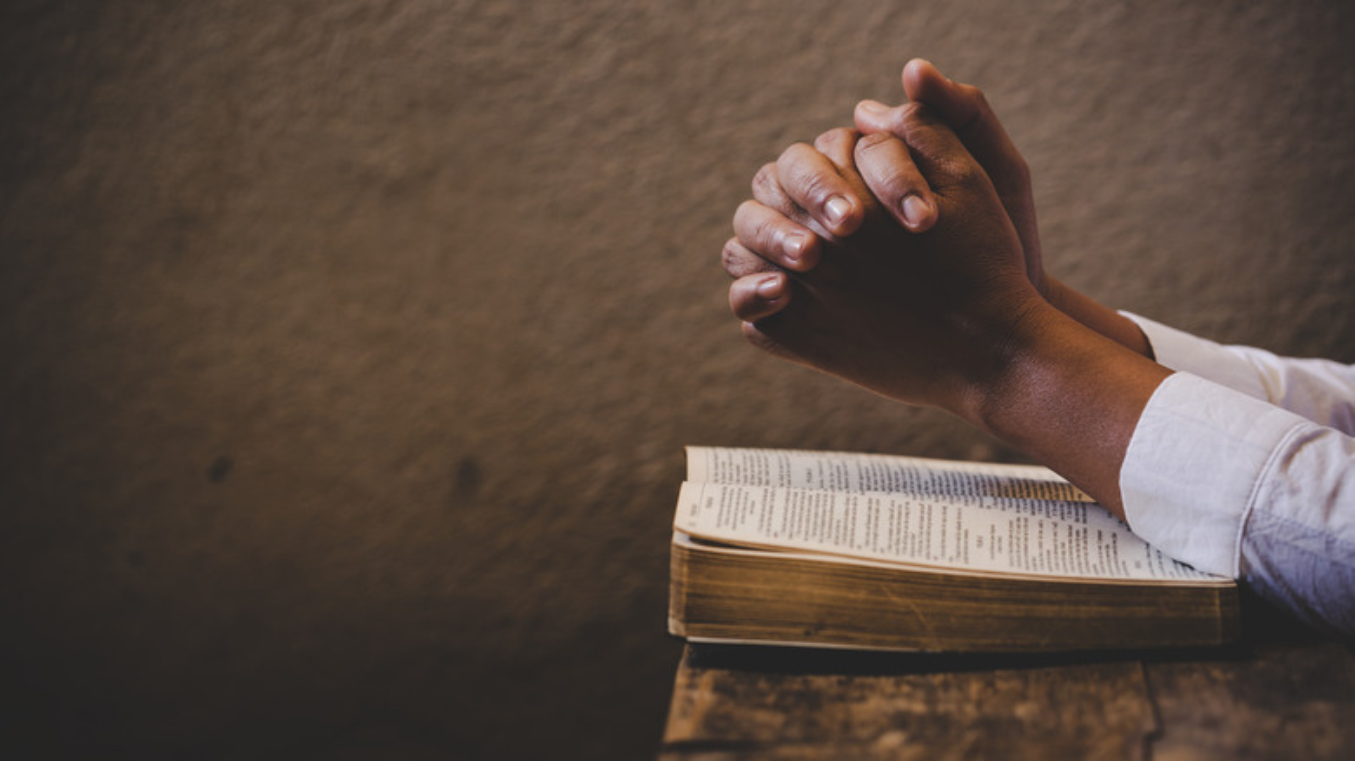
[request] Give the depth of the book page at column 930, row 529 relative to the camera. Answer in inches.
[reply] around 13.7in
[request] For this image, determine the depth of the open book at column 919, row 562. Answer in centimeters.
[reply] around 32.7cm
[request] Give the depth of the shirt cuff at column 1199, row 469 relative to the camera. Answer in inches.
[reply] around 13.2in
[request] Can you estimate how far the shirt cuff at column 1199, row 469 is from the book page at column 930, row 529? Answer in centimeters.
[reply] around 9.5cm
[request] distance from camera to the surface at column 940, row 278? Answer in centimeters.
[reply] around 39.4cm
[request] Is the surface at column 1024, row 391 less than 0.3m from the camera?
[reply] no
